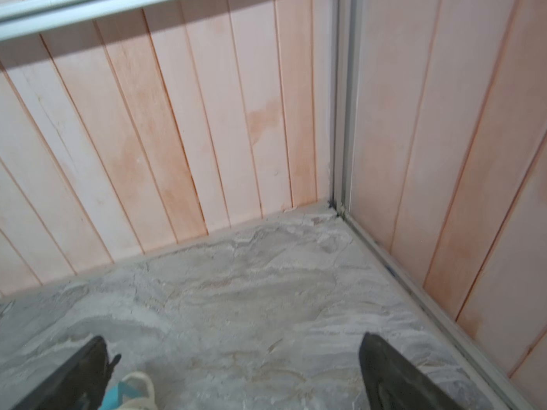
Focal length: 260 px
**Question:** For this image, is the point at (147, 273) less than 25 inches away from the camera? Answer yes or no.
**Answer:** Yes

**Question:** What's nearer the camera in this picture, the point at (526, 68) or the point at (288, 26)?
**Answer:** The point at (526, 68)

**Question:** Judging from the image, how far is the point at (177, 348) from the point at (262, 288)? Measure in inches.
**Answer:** Approximately 5.6 inches

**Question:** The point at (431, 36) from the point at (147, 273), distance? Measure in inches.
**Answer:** Approximately 20.1 inches

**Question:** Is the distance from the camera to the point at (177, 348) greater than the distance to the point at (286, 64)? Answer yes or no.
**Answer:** No

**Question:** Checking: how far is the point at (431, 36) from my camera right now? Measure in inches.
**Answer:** Approximately 12.0 inches

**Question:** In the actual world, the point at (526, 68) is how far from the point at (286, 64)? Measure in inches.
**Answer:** Approximately 11.0 inches

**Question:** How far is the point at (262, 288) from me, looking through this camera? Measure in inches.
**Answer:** Approximately 15.9 inches

